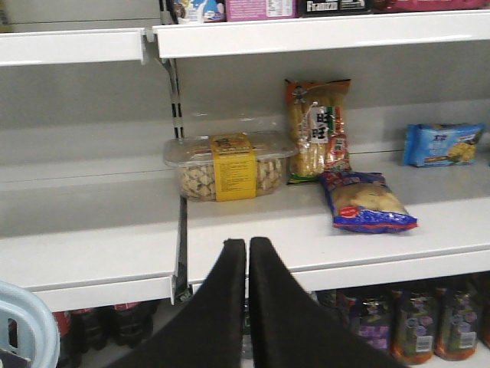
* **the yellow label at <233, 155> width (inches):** 3
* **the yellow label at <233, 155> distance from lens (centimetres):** 65
